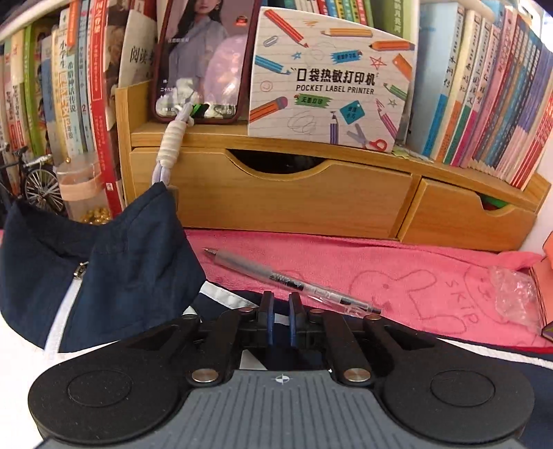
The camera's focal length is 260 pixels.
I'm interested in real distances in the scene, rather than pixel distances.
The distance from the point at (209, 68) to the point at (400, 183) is 18.3 centimetres.
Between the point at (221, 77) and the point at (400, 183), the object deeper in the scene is the point at (400, 183).
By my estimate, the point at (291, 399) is 4.9 centimetres from the camera.
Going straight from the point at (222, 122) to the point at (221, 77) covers 3.9 centimetres.
